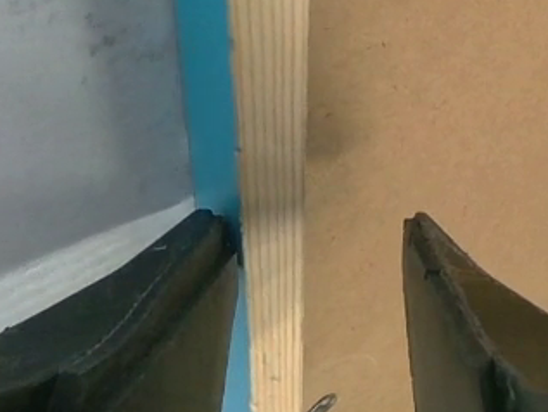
Input: For pixel [533, 218] and pixel [149, 25], whose distance to the camera is larger?
Output: pixel [533, 218]
Input: Based on this photo, what's the distance between pixel [149, 25] and pixel [472, 379]? [centimetres] Round it. Don't use digits.
Output: nine centimetres
Input: For this photo, is pixel [426, 42] or pixel [180, 241] closer to the camera?
Output: pixel [180, 241]
